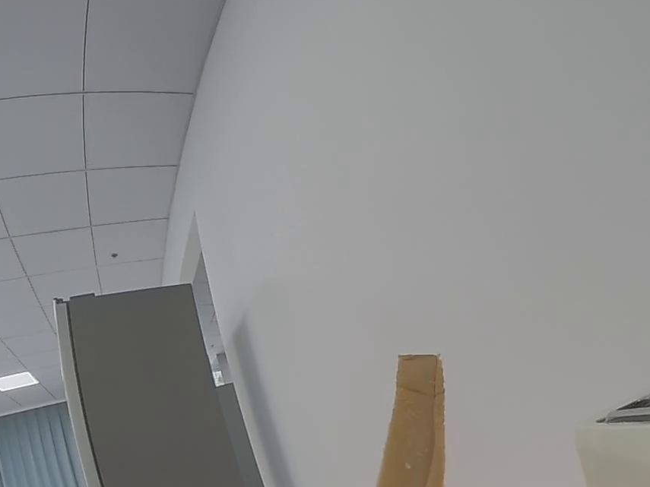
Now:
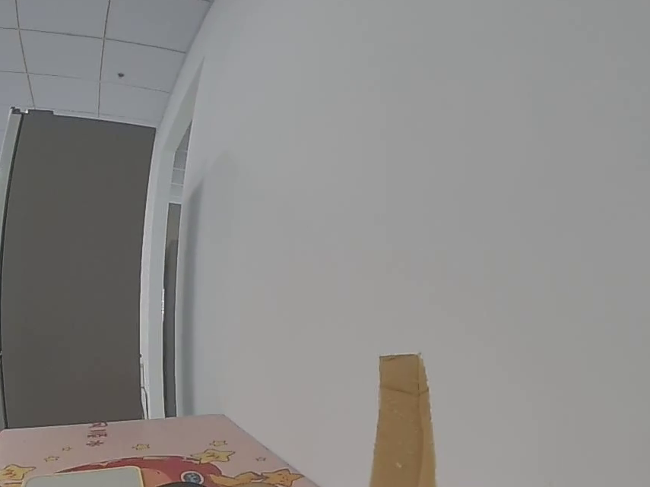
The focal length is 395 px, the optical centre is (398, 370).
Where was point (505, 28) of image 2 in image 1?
[512, 108]
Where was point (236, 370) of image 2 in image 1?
[353, 458]
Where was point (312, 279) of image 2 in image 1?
[419, 343]
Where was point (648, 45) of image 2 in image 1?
[619, 90]
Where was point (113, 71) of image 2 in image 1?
[107, 253]
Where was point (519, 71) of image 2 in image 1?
[539, 134]
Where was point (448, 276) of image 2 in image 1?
[549, 287]
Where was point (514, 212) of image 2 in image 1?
[580, 225]
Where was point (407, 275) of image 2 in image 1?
[513, 301]
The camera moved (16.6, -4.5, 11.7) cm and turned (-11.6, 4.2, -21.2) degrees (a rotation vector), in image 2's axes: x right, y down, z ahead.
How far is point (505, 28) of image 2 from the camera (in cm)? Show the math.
Match in image 1: (512, 108)
Lens distortion: too large to triangulate
Depth: about 31.2 cm
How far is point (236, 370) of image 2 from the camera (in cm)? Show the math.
Match in image 1: (353, 458)
Lens distortion: too large to triangulate
Depth: about 93.2 cm
